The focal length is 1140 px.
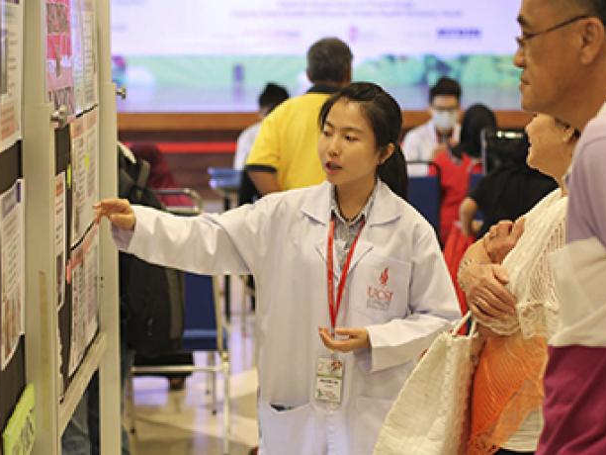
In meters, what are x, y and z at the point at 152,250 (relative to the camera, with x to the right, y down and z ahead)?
(-0.38, 0.06, 2.83)

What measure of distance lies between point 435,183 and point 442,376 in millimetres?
4630

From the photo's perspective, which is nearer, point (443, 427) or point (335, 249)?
point (443, 427)

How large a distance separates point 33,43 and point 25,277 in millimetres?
395

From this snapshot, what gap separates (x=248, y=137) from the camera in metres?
8.38

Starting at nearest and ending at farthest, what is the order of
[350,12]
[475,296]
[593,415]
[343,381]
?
[593,415], [475,296], [343,381], [350,12]

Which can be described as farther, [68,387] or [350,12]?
[350,12]

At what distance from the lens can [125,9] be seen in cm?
1087

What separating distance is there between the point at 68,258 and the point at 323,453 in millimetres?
941

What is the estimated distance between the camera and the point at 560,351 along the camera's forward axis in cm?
164

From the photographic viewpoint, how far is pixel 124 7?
35.6ft

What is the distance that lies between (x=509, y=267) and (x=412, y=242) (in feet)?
2.72

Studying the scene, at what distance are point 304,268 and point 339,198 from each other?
24 cm

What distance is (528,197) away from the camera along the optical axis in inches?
191

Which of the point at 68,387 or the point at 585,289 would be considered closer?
the point at 585,289

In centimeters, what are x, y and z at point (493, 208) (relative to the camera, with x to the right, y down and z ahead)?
(82, -8, 494)

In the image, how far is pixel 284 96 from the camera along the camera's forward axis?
796 centimetres

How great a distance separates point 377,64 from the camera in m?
11.3

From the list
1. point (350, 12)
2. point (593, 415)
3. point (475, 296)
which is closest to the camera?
point (593, 415)

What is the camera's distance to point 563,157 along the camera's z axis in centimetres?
224

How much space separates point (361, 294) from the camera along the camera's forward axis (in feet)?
9.61

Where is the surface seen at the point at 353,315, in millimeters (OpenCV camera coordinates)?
(130, 225, 2933)

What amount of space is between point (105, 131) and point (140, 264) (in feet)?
3.13
